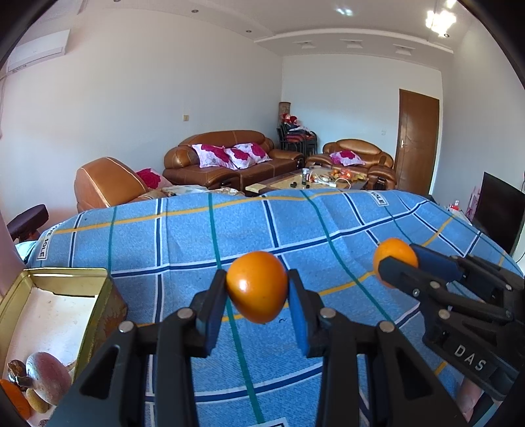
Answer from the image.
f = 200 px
> Would you mind estimating how wide the orange at (256, 278) is?
3.3 centimetres
> Which one is deeper in the image, the blue checked cloth or the orange at (256, 278)?
the blue checked cloth
